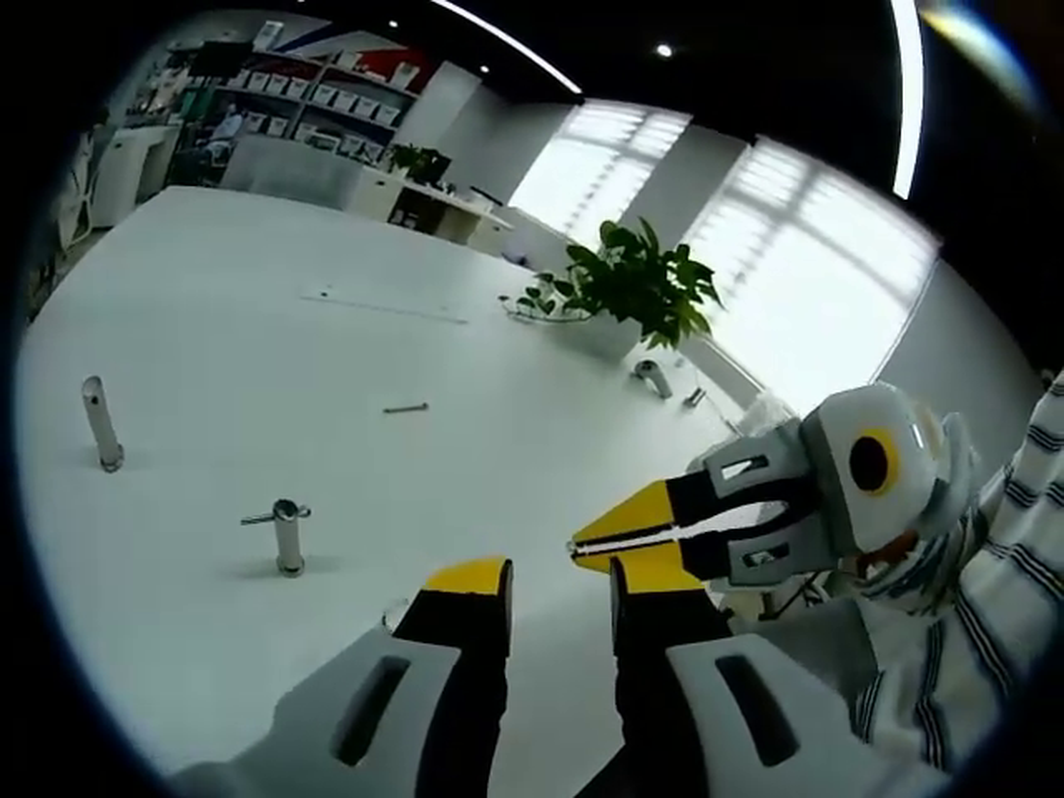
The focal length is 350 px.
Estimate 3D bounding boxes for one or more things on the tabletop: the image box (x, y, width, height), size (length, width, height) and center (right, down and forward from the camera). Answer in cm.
- silver metal cylinder: [273, 499, 31, 78]; [1.6, 1.0, 6.4]; [-13.4, 7.7, 14.5] cm

